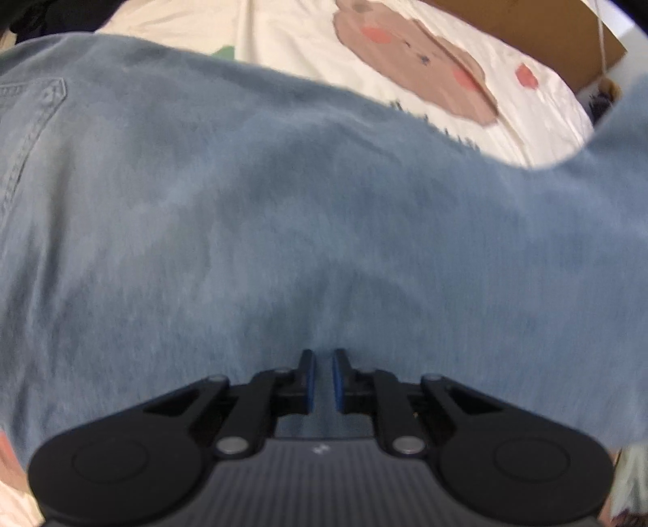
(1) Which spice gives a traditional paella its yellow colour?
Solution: Saffron
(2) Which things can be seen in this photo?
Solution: Blue denim, a printed white sheet, brown cardboard and a black gripper
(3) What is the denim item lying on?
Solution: It is lying on a white sheet with a cartoon print.
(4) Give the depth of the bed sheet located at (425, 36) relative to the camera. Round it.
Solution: 27cm
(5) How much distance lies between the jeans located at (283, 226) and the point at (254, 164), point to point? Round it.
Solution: 4cm
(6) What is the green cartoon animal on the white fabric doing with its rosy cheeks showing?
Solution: The cartoon animal with rosy cheeks is brown, not green.
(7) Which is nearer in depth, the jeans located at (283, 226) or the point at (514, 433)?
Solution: the point at (514, 433)
